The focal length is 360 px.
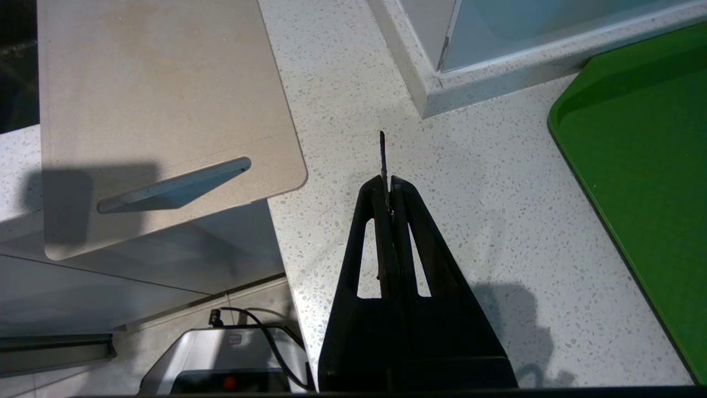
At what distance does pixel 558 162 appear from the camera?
0.396 metres

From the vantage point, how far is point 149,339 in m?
1.054

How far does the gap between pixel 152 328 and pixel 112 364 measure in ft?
0.458

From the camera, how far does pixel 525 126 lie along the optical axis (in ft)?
1.350

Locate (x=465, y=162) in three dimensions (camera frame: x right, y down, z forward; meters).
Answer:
(0.119, -0.041, 0.390)

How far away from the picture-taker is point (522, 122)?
0.413 m

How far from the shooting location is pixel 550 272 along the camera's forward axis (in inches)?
13.72

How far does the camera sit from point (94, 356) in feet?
3.163

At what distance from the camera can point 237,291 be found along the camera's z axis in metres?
1.097

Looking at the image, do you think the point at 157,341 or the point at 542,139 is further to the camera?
the point at 157,341

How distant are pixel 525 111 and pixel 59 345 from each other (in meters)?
1.117

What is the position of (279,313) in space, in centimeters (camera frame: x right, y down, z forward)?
(-22.8, 33.6, 106.0)

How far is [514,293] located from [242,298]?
0.918 m

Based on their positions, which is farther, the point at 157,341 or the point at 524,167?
the point at 157,341

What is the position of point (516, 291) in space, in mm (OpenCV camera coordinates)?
(152, 87, 341)

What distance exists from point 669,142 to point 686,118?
4.4cm

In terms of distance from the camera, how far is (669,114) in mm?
413

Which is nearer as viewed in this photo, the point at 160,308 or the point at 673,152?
the point at 673,152

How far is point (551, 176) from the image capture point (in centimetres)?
39.0

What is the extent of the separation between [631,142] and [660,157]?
0.106ft

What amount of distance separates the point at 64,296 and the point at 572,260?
77.6 centimetres
